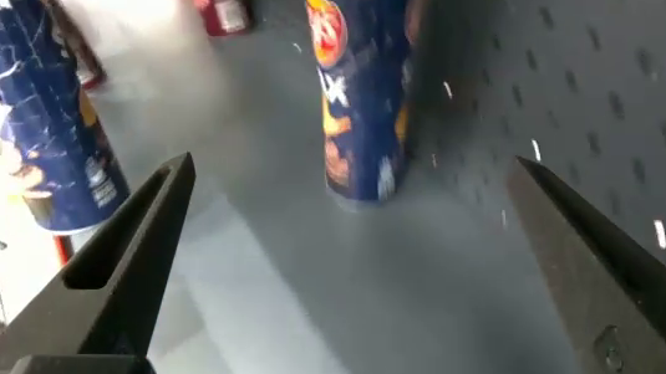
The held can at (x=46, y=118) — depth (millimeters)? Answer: 236
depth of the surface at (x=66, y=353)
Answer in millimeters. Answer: 64
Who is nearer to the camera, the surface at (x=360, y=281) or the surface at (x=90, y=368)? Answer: surface at (x=90, y=368)
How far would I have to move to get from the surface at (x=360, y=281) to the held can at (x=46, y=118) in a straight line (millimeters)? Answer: 228
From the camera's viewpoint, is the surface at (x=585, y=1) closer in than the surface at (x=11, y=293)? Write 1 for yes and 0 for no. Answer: 1
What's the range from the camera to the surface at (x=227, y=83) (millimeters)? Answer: 449
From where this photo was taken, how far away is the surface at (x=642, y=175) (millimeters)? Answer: 200
